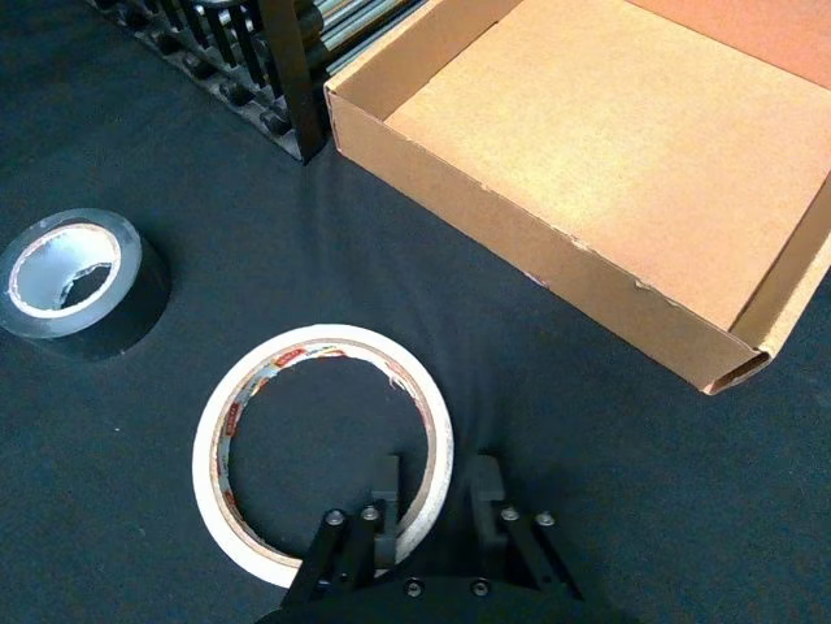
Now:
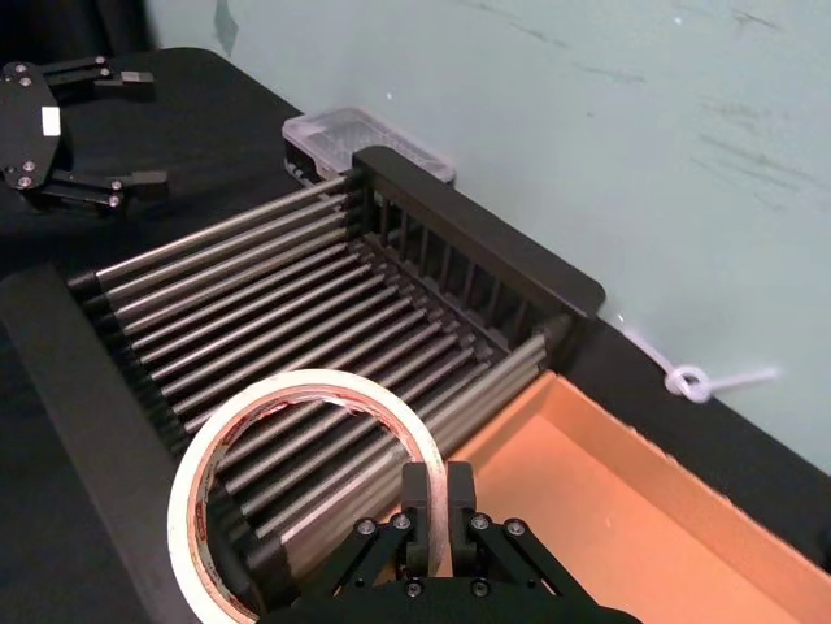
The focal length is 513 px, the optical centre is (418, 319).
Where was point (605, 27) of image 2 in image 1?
out of view
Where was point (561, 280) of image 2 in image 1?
out of view
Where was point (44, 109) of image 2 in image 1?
out of view
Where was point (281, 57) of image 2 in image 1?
out of view
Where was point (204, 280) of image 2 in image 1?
out of view
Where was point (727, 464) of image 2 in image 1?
out of view
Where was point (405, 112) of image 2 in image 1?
out of view
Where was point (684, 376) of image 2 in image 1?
out of view
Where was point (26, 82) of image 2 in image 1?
out of view
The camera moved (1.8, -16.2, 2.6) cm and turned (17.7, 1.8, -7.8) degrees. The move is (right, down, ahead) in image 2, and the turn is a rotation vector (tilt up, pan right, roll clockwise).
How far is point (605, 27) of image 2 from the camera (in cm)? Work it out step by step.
Match in image 1: out of view, so can't triangulate
Estimated depth ≈ 30.1 cm
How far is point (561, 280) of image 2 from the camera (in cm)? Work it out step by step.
Match in image 1: out of view, so can't triangulate
Estimated depth ≈ 29.8 cm
